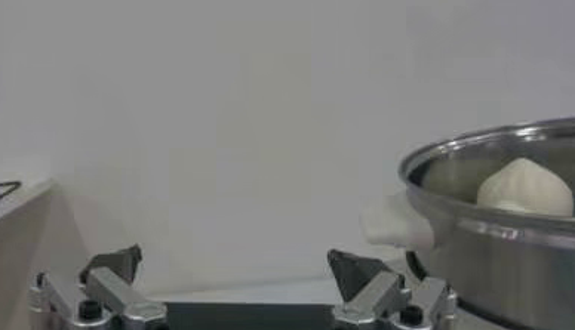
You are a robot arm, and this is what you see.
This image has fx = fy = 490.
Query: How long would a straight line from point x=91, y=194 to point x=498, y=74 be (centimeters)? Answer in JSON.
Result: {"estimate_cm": 59.7}
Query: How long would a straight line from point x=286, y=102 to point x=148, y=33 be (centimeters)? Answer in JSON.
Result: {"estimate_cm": 21.9}
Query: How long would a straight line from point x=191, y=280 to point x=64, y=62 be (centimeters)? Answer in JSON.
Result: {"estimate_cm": 37.5}
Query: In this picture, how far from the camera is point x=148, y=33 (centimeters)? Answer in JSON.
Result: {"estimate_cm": 66.3}
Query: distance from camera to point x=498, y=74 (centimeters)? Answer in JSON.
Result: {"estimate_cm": 68.6}
